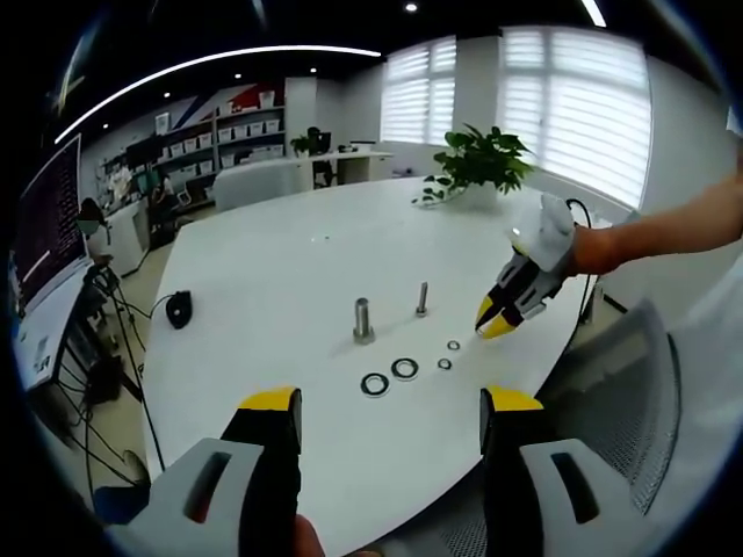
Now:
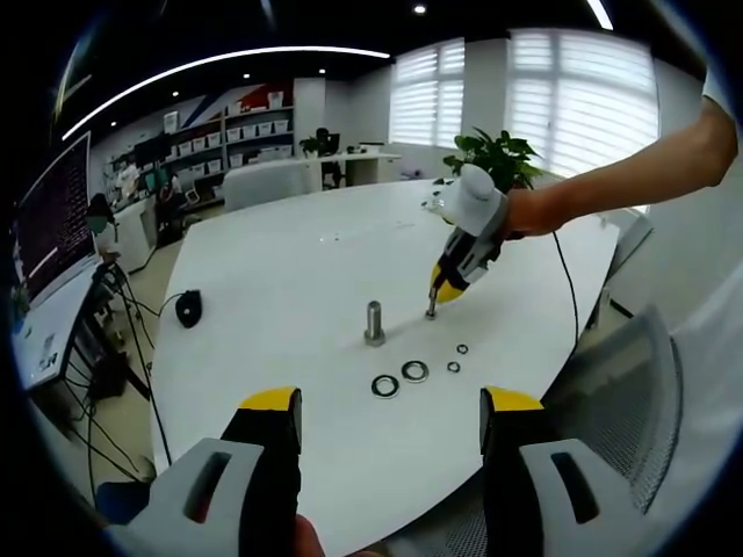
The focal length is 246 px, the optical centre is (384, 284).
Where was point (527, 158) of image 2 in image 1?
[518, 154]
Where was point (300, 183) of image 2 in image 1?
[291, 183]
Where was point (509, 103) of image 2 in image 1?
[500, 101]
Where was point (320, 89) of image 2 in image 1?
[312, 89]
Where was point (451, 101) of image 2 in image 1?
[442, 99]
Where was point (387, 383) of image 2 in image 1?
[377, 381]
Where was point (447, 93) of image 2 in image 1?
[438, 91]
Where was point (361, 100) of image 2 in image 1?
[353, 99]
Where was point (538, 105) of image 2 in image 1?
[530, 101]
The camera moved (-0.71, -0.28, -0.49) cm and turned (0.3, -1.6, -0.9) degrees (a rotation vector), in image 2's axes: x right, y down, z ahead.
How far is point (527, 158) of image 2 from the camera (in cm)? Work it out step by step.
Match in image 1: (518, 154)
Lens distortion: too large to triangulate
Depth by eye ≈ 80.1 cm
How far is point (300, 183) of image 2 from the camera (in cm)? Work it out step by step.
Match in image 1: (291, 183)
Lens distortion: too large to triangulate
Depth by eye ≈ 106.7 cm
